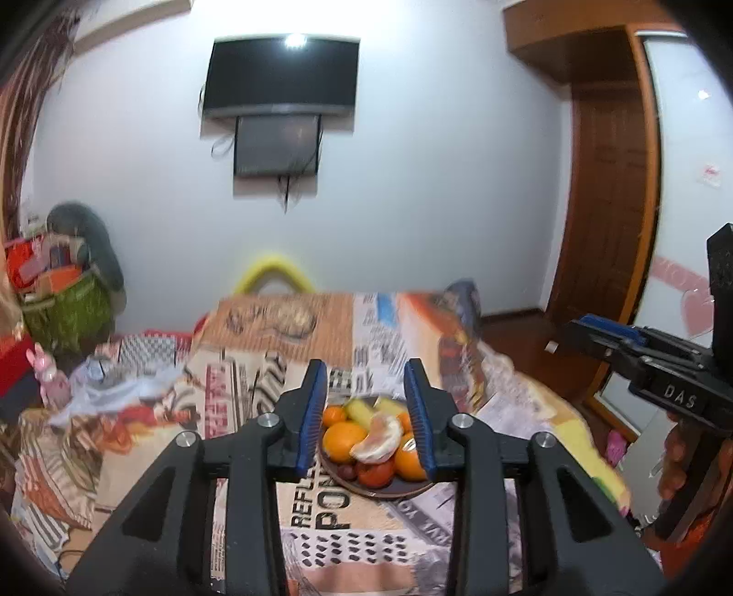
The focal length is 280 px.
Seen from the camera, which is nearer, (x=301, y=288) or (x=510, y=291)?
(x=301, y=288)

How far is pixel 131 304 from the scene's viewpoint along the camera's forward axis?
1149mm

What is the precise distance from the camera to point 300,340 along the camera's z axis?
1.935 ft

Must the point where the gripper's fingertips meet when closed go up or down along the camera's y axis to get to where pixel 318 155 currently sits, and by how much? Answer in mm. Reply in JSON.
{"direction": "up", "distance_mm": 667}

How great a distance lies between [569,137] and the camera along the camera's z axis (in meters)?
1.51

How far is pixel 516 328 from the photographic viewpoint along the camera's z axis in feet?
6.34

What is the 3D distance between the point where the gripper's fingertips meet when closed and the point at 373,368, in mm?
426

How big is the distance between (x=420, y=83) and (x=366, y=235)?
0.92 metres

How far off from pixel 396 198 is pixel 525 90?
133.4 centimetres

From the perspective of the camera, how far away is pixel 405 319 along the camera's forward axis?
0.68 metres

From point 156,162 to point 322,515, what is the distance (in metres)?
1.50

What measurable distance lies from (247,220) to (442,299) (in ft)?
3.21

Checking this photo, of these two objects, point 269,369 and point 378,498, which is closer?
point 378,498

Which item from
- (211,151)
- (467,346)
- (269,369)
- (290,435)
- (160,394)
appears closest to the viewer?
(290,435)

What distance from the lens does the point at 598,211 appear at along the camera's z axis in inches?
56.78

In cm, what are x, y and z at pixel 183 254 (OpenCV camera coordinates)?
(-91.5, -20.2, 117.7)

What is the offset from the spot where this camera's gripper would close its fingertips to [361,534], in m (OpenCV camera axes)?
(-0.006, 0.235, 0.103)

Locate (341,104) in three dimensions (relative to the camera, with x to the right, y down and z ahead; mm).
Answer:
(-122, -879, 1084)

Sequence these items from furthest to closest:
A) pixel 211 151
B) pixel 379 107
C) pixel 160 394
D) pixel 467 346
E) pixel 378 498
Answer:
pixel 379 107 > pixel 211 151 > pixel 467 346 > pixel 160 394 > pixel 378 498

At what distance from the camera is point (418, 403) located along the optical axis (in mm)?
90

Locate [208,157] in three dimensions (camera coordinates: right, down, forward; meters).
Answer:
(-0.745, -0.644, 1.055)

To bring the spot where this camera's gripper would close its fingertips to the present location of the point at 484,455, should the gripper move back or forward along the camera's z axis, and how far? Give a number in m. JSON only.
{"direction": "back", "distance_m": 0.070}

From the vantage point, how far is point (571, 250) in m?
1.74

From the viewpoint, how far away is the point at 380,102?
1.19 metres

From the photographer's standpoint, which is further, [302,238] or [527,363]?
[527,363]

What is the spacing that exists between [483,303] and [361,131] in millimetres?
1383

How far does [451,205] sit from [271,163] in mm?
1002
